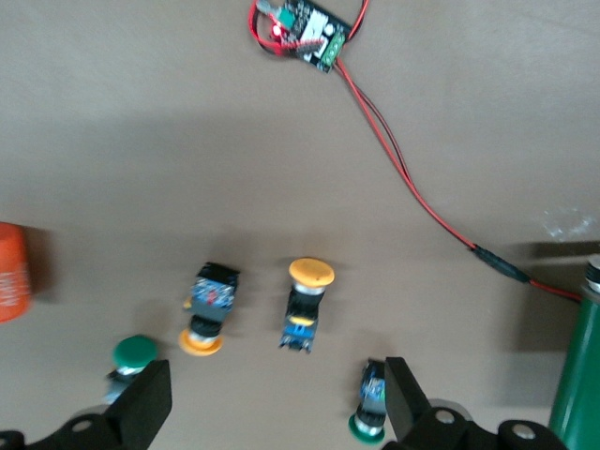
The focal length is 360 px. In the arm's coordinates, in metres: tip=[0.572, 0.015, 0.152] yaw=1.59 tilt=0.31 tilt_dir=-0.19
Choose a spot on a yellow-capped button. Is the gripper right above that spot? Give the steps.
Yellow-capped button: pixel (311, 272)
Spot straight below the gripper: (302, 229)
Gap right in the picture: about 0.008 m
Gap up in the picture: about -0.029 m
Picture right, in the arm's axes = (cos(yaw), sin(yaw)) = (cos(1.59), sin(1.59)) = (-0.019, 1.000)
Picture up, in the arm's axes = (-sin(yaw), cos(yaw)) = (-1.000, -0.019)
Move = gap right * picture right + gap up * picture up = 0.008 * (-0.019, 1.000) + (-0.029) * (-1.000, -0.019) = (0.029, 0.009) m
New position = tip + move = (0.572, 0.015) + (0.029, 0.009) = (0.601, 0.024) m
Length of the move = sqrt(0.029^2 + 0.009^2) = 0.030 m
Lined up (within 0.02 m)? 0.030 >= 0.02, so no
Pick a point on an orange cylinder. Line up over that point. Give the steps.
Orange cylinder: pixel (15, 294)
Spot straight below the gripper: (302, 229)
Gap right in the picture: about -0.257 m
Gap up in the picture: about -0.053 m
Picture right, in the arm's axes = (cos(yaw), sin(yaw)) = (cos(1.59), sin(1.59)) = (-0.019, 1.000)
Picture up, in the arm's axes = (-sin(yaw), cos(yaw)) = (-1.000, -0.019)
Move = gap right * picture right + gap up * picture up = -0.257 * (-0.019, 1.000) + (-0.053) * (-1.000, -0.019) = (0.058, -0.256) m
New position = tip + move = (0.572, 0.015) + (0.058, -0.256) = (0.630, -0.241) m
Length of the move = sqrt(0.058^2 + (-0.256)^2) = 0.262 m
Already lined up (within 0.02 m)? 0.262 >= 0.02, so no
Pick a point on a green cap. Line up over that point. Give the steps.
Green cap: pixel (134, 352)
Spot straight below the gripper: (302, 229)
Gap right in the picture: about -0.163 m
Gap up in the picture: about -0.119 m
Picture right, in the arm's axes = (cos(yaw), sin(yaw)) = (cos(1.59), sin(1.59)) = (-0.019, 1.000)
Picture up, in the arm's axes = (-sin(yaw), cos(yaw)) = (-1.000, -0.019)
Move = gap right * picture right + gap up * picture up = -0.163 * (-0.019, 1.000) + (-0.119) * (-1.000, -0.019) = (0.122, -0.161) m
New position = tip + move = (0.572, 0.015) + (0.122, -0.161) = (0.694, -0.146) m
Length of the move = sqrt(0.122^2 + (-0.161)^2) = 0.202 m
Already lined up (within 0.02 m)? 0.202 >= 0.02, so no
